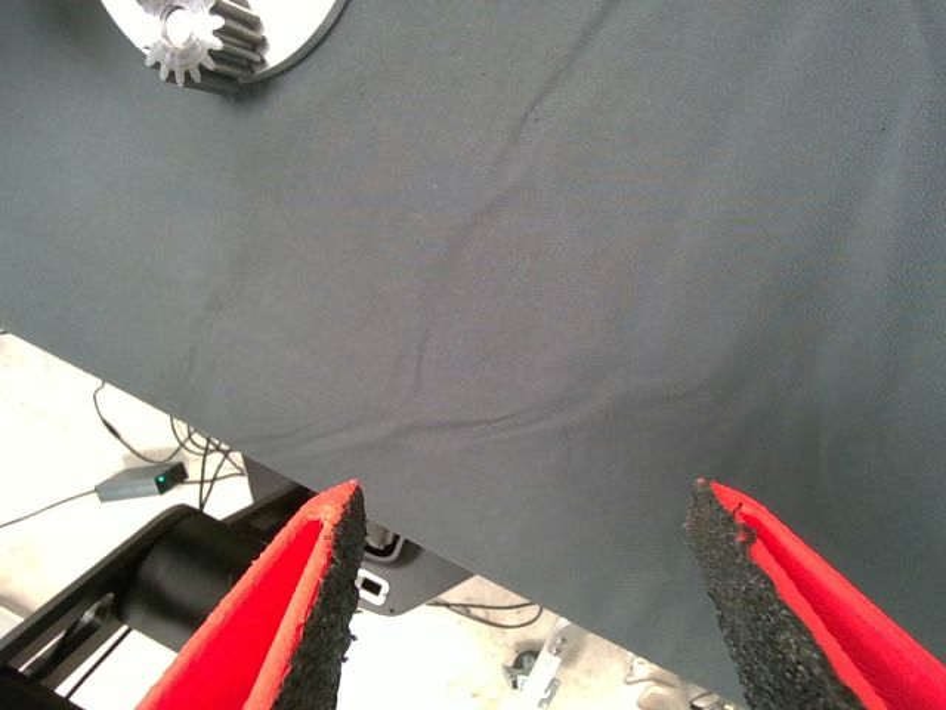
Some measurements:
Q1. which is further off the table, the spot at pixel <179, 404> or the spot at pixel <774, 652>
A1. The spot at pixel <774, 652>

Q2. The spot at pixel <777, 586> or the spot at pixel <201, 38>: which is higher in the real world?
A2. The spot at pixel <777, 586>

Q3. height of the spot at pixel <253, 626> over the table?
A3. Around 0.197m

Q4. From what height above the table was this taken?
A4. Around 0.246m

